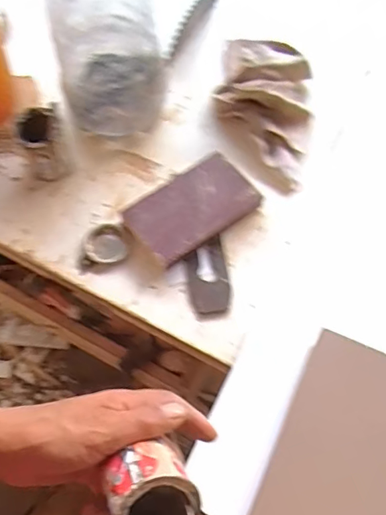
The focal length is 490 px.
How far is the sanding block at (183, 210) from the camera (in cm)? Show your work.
Edges: (137, 243), (243, 174)
Actual size: about 13.5 cm
Size in the image = sqrt((243 - 137)^2 + (243 - 174)^2) = 126 px
Distance = focal length * actual size / size in the image = 490 * 13.5 / 126 = 52.5 cm
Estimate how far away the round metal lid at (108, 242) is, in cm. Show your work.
Edges: (81, 246), (130, 246)
Actual size: about 5.1 cm
Size in the image = 130 - 81 = 49 px
Distance = focal length * actual size / size in the image = 490 * 5.1 / 49 = 51.0 cm
